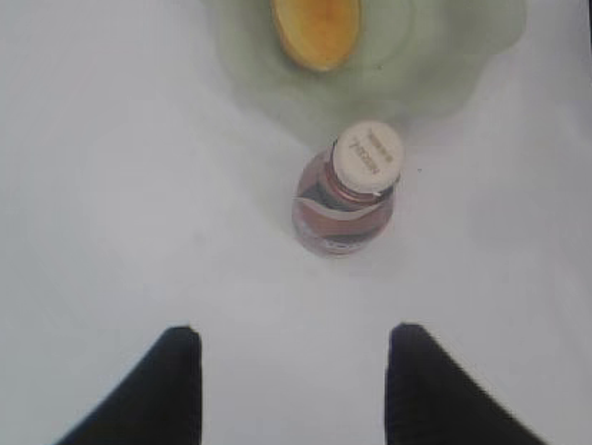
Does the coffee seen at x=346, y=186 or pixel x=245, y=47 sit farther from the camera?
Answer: Pixel x=245, y=47 is the more distant one.
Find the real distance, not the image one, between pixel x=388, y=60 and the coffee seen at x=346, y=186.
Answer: My estimate is 19.9 cm.
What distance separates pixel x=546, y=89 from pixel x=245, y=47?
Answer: About 21.7 cm apart.
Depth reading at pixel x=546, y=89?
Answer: About 50.2 cm.
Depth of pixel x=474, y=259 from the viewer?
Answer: Its depth is about 47.7 cm.
